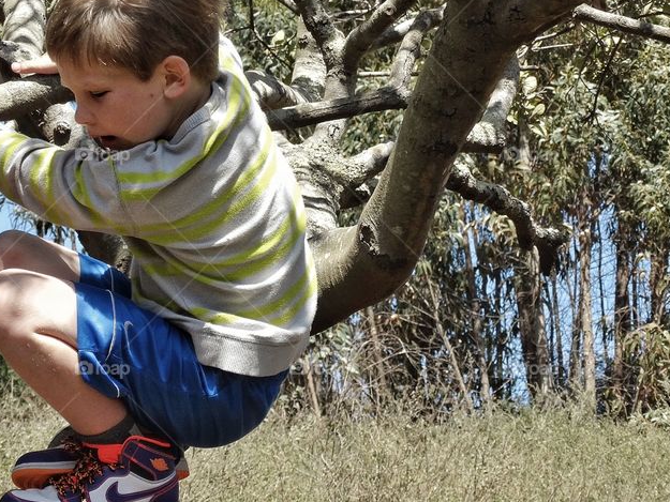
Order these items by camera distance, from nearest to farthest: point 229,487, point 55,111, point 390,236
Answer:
1. point 390,236
2. point 55,111
3. point 229,487

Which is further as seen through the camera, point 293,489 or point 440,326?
point 440,326

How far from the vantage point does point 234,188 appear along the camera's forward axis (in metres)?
1.78

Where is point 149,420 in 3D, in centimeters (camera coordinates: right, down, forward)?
(-32, 29, 177)

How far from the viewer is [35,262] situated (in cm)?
169

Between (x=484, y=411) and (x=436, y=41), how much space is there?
6368 millimetres

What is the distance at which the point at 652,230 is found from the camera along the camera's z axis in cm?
994

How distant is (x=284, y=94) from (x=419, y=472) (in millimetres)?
2873

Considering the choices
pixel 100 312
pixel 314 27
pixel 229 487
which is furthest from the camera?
pixel 229 487

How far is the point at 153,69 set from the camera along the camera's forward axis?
169 cm

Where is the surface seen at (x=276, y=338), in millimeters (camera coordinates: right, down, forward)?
(-104, 154, 1808)

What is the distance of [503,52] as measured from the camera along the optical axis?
5.92 feet

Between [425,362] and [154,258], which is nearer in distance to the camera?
[154,258]

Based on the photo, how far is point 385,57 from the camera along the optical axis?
9.10 m

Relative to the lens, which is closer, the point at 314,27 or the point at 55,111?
the point at 55,111

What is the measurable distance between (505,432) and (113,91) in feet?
17.5

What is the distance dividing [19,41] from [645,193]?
26.1 feet

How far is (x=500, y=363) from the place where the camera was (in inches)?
418

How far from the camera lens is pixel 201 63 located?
69.5 inches

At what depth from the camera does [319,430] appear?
22.0 ft

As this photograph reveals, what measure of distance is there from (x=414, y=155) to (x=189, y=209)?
19.0 inches

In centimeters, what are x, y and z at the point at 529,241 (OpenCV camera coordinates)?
(61, -3, 327)

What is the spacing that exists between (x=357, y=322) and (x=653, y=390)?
2.67 meters
